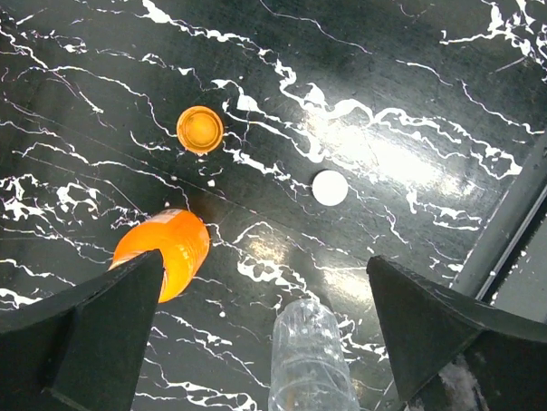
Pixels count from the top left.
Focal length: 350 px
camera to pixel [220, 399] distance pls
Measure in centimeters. I'd estimate 38.6 cm.
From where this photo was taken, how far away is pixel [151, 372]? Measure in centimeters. Depth: 38.2 cm.
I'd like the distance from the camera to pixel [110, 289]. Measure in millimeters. That's 99 mm.
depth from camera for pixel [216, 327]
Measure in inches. 14.5 in.
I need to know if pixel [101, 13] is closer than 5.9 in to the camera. No.
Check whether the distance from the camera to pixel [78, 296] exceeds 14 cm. No.
